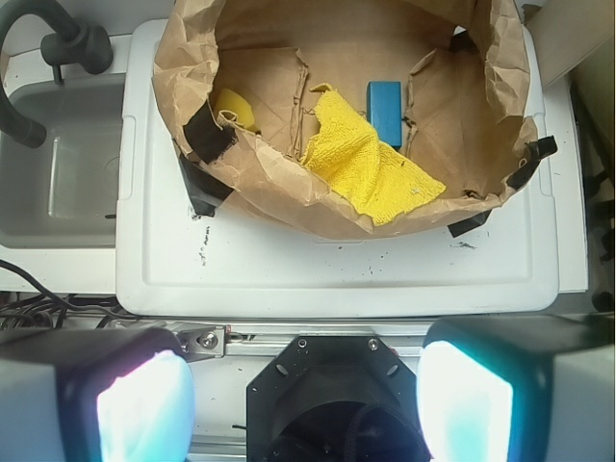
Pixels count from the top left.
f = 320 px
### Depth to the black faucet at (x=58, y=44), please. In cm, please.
28.3 cm.

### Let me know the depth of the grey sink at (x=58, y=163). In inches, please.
13.7 in.

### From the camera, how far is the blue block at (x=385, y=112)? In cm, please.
28.4 cm.

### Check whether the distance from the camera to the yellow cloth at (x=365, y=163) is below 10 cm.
Nope.

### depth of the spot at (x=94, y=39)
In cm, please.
29.2 cm.

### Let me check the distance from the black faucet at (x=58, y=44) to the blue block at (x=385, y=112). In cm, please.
32.2 cm.

